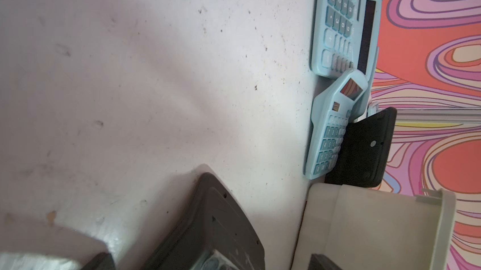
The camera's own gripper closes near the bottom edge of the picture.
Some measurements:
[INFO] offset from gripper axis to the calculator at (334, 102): Right: 15.1 cm and up: 3.7 cm.
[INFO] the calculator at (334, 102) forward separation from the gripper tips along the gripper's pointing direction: 19.0 cm.
